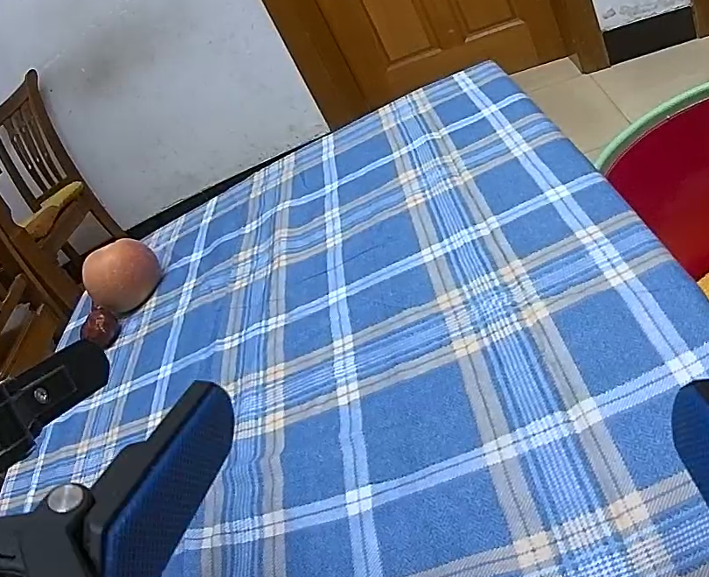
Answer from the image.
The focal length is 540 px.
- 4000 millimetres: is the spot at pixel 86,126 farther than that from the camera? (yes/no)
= no
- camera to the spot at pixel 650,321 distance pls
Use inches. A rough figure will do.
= 8
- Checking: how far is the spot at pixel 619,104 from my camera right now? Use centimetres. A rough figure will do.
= 136
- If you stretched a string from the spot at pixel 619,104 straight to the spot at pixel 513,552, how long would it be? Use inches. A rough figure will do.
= 59
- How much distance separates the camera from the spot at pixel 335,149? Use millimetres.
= 526
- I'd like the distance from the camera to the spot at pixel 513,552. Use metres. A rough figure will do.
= 0.18
